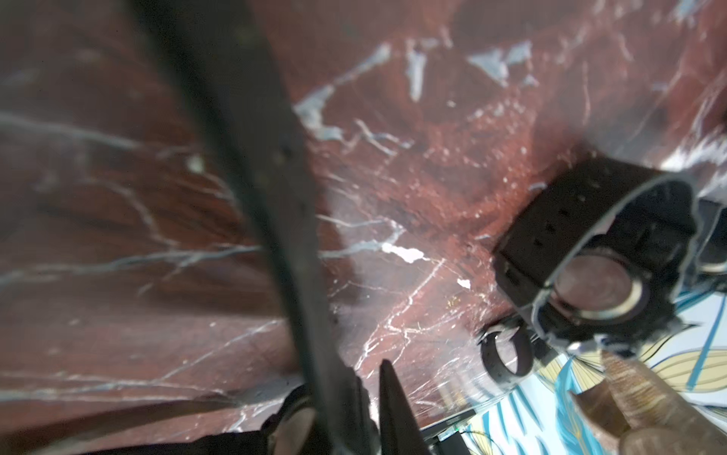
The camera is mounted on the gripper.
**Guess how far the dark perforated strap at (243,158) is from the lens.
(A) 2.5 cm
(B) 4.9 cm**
B

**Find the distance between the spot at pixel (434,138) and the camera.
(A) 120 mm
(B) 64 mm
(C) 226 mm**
B

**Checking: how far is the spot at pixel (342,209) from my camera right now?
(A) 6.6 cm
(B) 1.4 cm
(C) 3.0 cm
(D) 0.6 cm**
A

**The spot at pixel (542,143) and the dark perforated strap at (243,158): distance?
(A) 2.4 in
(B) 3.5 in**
B

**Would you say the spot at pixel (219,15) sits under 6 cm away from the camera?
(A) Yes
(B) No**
A

